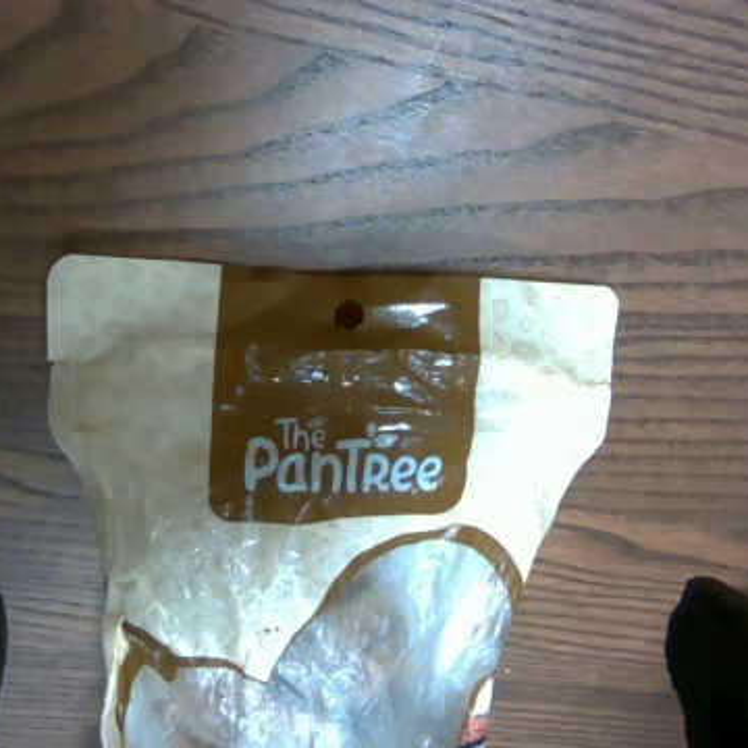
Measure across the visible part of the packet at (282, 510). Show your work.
True size ≈ 13.3 cm
Opposite edges: (95, 501), (547, 525)
Size in the image = √((547 − 95)² + (525 − 501)²) = 453 px
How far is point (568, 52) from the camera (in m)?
0.176
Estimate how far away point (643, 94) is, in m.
0.181
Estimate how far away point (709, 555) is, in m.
0.239
